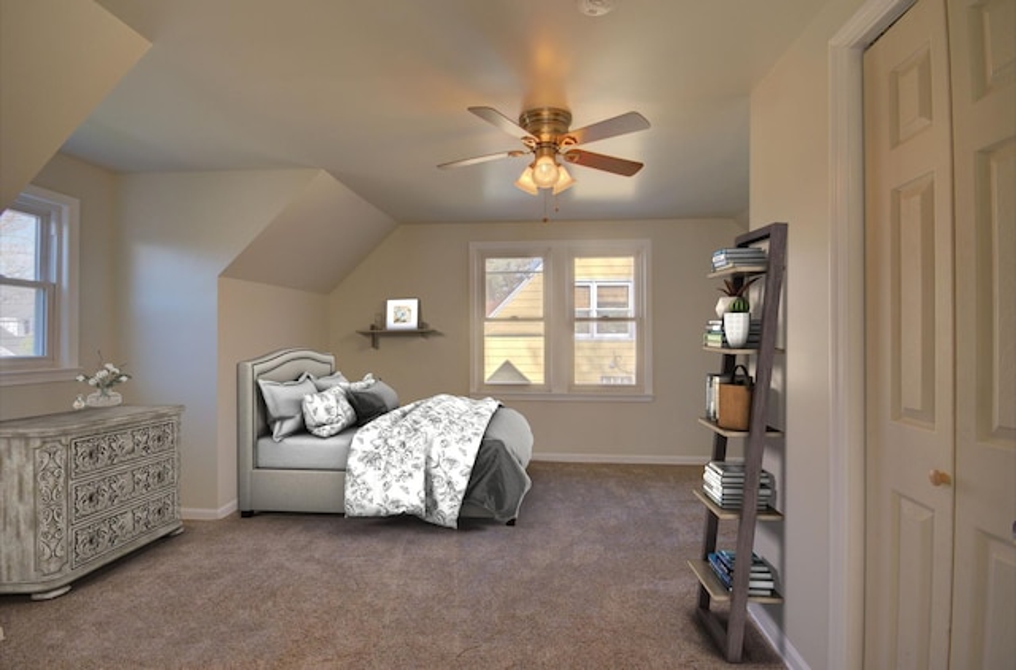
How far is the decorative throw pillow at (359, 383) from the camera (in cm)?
466.8
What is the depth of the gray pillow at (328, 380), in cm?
471.9
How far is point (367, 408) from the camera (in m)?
4.36
